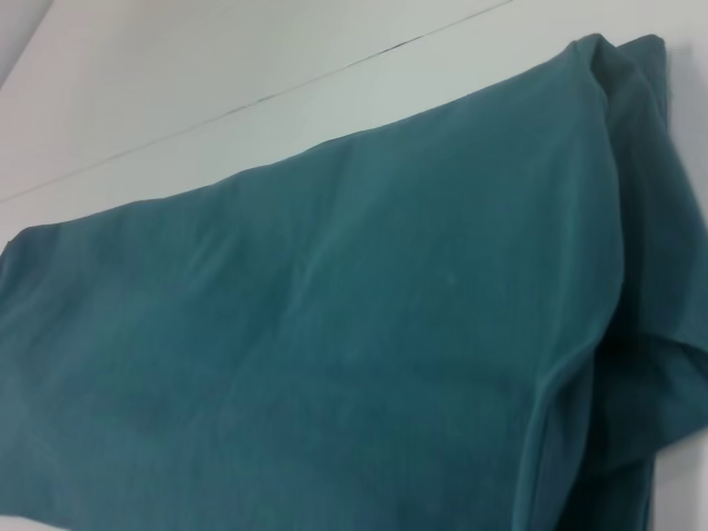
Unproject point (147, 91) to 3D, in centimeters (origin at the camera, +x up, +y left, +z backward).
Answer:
(16.4, 19.6, -62.3)

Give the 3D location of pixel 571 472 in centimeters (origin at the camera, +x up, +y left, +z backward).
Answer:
(-6.7, -6.9, -22.1)

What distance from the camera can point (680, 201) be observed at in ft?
0.81

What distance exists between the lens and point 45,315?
19.40 inches

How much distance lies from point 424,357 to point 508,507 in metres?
0.07

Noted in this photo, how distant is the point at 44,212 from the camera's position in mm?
608

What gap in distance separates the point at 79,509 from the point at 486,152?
0.904 ft

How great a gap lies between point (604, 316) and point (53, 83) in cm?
77.0

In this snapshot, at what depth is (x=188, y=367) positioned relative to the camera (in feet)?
1.19

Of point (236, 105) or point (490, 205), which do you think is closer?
point (490, 205)

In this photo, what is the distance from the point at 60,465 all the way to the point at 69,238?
218 mm

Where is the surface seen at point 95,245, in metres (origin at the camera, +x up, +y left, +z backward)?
(0.018, 0.200, -0.510)

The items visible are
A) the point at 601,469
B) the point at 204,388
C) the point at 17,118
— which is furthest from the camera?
the point at 17,118

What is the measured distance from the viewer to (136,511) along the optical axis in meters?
0.33

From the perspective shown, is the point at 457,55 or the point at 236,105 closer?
the point at 457,55

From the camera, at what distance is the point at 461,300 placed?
0.28 metres

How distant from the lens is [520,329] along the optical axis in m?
0.26

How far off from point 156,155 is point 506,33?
29.9cm

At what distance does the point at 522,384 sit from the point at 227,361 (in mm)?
164

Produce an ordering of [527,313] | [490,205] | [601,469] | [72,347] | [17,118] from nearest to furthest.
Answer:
1. [601,469]
2. [527,313]
3. [490,205]
4. [72,347]
5. [17,118]

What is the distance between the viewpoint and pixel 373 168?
36.1 centimetres

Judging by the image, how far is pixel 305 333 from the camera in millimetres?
324

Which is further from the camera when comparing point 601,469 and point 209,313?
point 209,313
